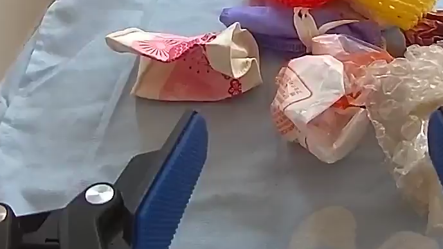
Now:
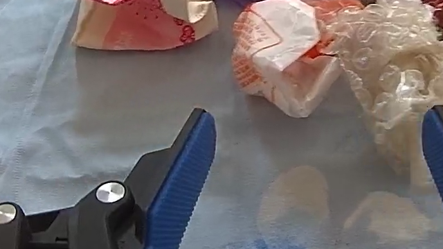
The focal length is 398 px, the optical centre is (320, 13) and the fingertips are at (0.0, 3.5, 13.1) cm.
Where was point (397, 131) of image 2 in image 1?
[415, 176]
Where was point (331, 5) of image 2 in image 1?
[362, 59]
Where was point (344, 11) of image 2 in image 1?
[374, 65]
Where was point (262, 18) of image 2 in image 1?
[296, 74]
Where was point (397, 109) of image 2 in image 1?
[413, 156]
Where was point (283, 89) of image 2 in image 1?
[311, 138]
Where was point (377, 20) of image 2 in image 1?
[401, 73]
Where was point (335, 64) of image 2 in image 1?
[363, 115]
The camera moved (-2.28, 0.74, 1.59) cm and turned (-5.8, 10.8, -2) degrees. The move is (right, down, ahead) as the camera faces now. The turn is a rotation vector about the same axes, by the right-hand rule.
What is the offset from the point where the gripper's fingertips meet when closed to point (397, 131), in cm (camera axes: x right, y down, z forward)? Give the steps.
Same point in image 1: (415, 176)
Lens distortion: noticeable, but triangulation still works here
Without the rotation = (415, 176) rotated by (5.8, -10.8, 2) degrees = (332, 129)
Disparity in x = 332 - 397 = -65 px
Pixels from centre = 332 - 320 = 12 px
Depth = (focal length * move right - pixels from centre * move ahead) / disparity = (398 * (-2.28) - 12 * 1.59) / (-65) = (-907.44 - 19.08) / (-65) = -926.52 / (-65) = 14.3 cm
Right of the camera ~ 2.9 cm
Down from the camera ~ 4.4 cm
Offset = (right, down, depth) - fingertips = (2.9, 4.4, 14.3) - (0.0, 3.5, 13.1) = (2.9, 0.9, 1.2) cm
Would the fingertips close on that exact spot? maybe
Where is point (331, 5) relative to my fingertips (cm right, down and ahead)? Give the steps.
Same point in image 1: (362, 59)
Lens distortion: small
Without the rotation = (362, 59) rotated by (5.8, -10.8, 2) degrees = (286, 18)
Disparity in x = 286 - 331 = -45 px
Pixels from centre = 286 - 320 = -34 px
Depth = (focal length * move right - pixels from centre * move ahead) / disparity = (398 * (-2.28) - (-34) * 1.59) / (-45) = (-907.44 - (-54.06)) / (-45) = -853.38 / (-45) = 19.0 cm
Right of the camera = (x - centre x) * depth / focal length = (331 - 320) * 19.0 / 398 = 0.5 cm
Down from the camera = (y - centre y) * depth / focal length = (5 - 13) * 19.0 / 398 = -0.4 cm
Offset = (right, down, depth) - fingertips = (0.5, -0.4, 19.0) - (0.0, 3.5, 13.1) = (0.5, -3.9, 5.9) cm
Would the fingertips close on that exact spot? no
